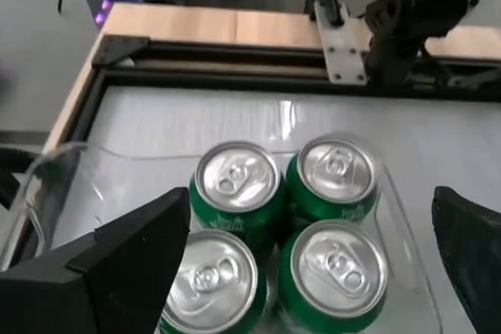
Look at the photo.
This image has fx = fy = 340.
If the robot picked up the silver-topped can @ (237,187), it would carry it to the green can @ (334,270) by moving it to the right in the frame.
Looking at the image, the silver-topped can @ (237,187) is positioned relative to the green can @ (334,270) in this vertical direction: up.
